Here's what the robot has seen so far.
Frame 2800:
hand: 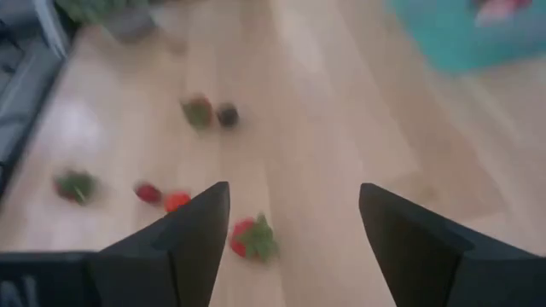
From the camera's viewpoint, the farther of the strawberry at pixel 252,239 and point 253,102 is point 253,102.
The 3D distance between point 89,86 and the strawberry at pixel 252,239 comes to 39 centimeters.
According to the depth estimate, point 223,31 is 43 centimeters from the camera.
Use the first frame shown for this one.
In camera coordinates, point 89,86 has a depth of 43 centimeters.
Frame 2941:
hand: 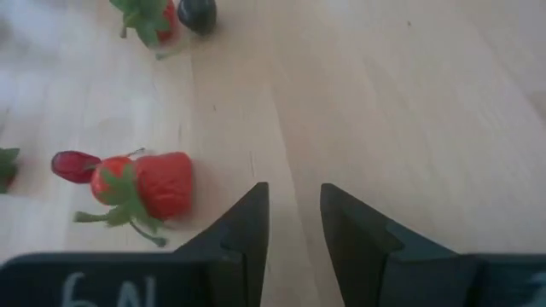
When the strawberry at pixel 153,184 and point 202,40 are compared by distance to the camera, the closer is the strawberry at pixel 153,184.
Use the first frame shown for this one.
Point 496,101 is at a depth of 27 centimeters.
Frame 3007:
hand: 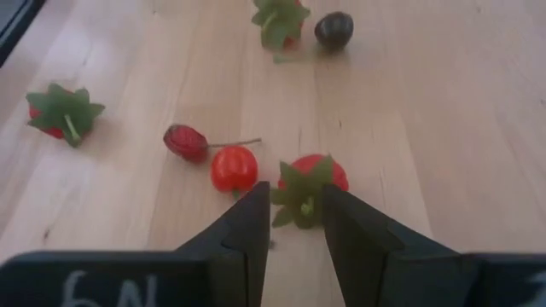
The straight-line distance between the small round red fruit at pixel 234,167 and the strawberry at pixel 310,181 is 4 centimeters.
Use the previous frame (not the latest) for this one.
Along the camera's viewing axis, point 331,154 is 12 centimeters out.
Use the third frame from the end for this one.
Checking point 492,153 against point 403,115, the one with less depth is point 492,153.
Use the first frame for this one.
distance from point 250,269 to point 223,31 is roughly 36 centimeters
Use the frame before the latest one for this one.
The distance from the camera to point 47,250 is 16 centimeters.
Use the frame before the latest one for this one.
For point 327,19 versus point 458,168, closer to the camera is point 458,168.
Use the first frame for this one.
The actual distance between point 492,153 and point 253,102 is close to 24 centimeters.
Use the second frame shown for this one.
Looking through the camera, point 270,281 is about 11 centimeters away.
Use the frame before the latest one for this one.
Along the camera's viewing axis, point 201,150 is 15 centimeters out.
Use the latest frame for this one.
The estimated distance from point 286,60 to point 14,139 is 20 centimeters.
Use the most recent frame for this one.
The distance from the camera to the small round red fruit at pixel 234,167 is 13 centimeters.
